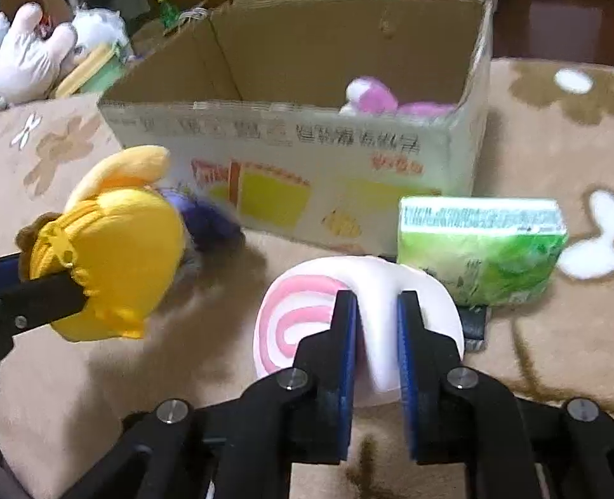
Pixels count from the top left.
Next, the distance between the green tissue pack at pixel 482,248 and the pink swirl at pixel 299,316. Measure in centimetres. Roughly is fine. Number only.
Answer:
8
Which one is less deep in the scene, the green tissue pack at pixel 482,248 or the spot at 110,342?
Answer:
green tissue pack at pixel 482,248
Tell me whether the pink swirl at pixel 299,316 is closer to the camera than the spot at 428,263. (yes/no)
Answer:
yes
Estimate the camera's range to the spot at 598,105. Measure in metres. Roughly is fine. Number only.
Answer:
0.25
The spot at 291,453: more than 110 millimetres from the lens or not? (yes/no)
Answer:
no
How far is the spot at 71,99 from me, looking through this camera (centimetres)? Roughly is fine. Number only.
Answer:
57
